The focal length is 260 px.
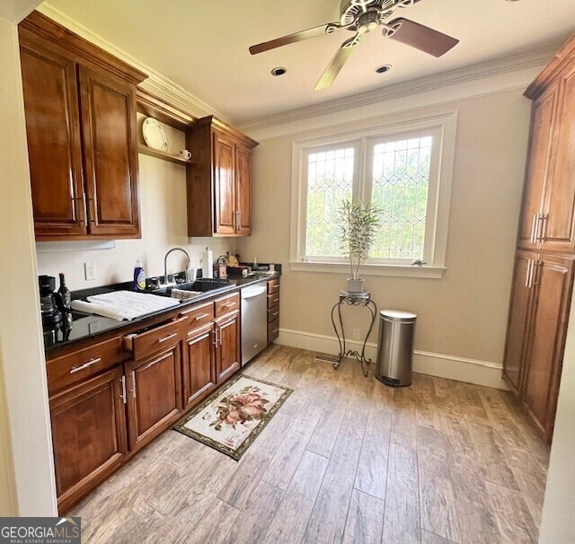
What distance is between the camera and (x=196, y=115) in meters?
2.78

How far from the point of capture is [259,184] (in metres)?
3.33

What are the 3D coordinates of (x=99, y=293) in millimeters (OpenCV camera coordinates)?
(-1428, 160, 1991)

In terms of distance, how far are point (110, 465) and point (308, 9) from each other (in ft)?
9.60

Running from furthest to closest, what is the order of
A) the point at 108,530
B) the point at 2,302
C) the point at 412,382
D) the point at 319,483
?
1. the point at 412,382
2. the point at 319,483
3. the point at 108,530
4. the point at 2,302

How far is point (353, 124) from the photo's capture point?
9.12ft

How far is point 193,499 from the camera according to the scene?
1.38m

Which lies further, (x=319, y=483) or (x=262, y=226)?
(x=262, y=226)

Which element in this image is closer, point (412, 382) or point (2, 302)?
point (2, 302)

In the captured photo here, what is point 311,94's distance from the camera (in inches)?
104

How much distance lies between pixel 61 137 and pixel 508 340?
11.7 feet

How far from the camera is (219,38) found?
1.86 m

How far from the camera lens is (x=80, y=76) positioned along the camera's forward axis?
4.94 feet

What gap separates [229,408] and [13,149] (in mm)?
2004

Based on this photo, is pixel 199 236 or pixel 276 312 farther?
pixel 276 312

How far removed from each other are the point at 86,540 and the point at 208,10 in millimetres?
2901

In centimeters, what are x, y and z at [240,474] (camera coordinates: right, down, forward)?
(-28, 119, 154)

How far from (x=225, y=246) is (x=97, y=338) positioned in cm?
217

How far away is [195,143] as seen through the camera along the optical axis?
2623mm

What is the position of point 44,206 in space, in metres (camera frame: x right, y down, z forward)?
(-1.30, -0.35, 1.40)

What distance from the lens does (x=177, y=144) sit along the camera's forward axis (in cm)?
261

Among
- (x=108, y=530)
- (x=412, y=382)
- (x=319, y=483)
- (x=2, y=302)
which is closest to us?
(x=2, y=302)

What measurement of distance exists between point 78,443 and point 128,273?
1300 millimetres
